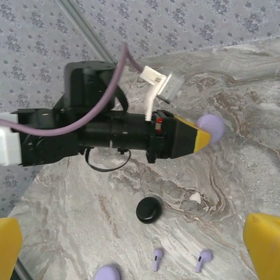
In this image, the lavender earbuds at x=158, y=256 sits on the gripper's right.
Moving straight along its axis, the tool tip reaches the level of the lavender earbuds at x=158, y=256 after 7.0 in.
